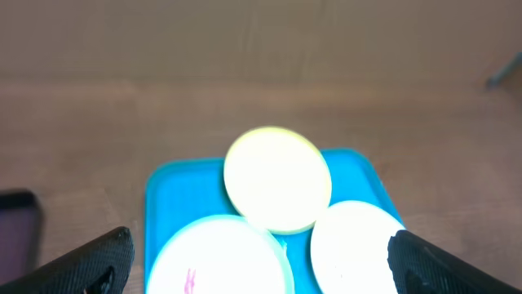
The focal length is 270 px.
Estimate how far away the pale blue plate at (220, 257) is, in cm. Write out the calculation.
Real size ≈ 17.3 cm
Edges: (159, 254), (285, 254)
Size in the image = 285 - 159 = 126 px
Depth = focal length · real size / size in the image = 270 · 17.3 / 126 = 37.1 cm
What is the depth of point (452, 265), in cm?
6.8
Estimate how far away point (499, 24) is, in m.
0.652
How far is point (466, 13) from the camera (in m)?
0.605
